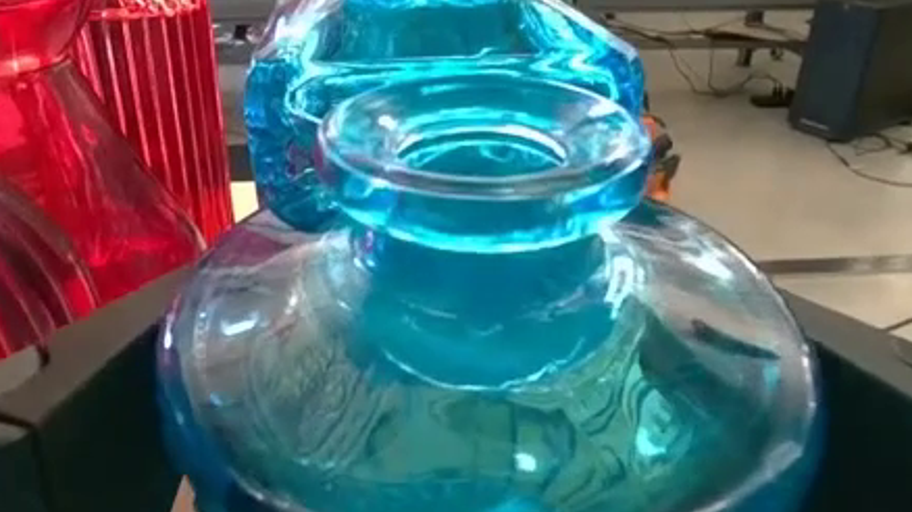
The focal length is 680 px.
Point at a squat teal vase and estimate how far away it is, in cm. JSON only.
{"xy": [500, 363], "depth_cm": 6.5}
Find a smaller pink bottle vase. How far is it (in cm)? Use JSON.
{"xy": [19, 115], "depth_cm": 12.9}
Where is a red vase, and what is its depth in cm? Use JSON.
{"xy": [148, 42], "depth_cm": 18.2}
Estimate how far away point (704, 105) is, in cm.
335.7
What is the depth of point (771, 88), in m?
3.321
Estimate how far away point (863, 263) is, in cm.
210.1
